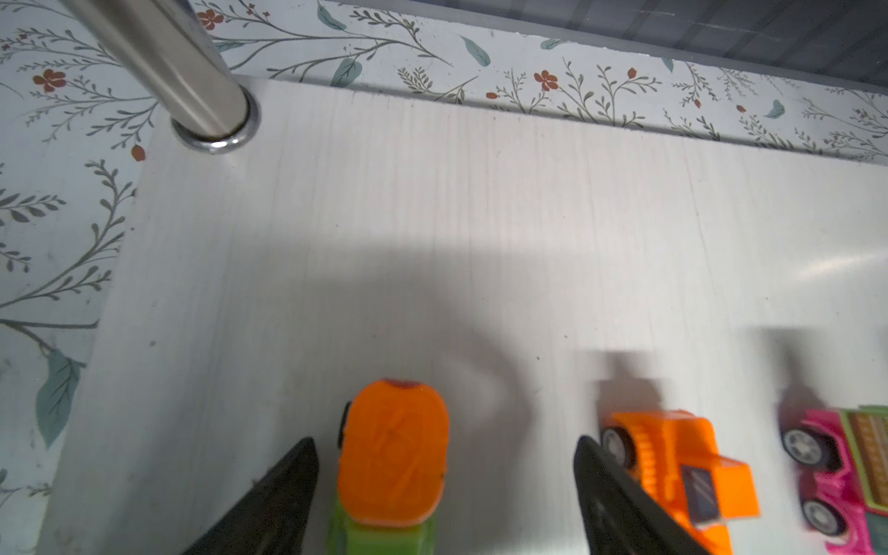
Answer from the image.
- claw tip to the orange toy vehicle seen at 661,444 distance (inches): 3
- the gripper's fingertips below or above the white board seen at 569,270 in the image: below
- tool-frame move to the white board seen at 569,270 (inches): right 2 / up 1 / forward 2
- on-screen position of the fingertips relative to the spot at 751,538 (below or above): above
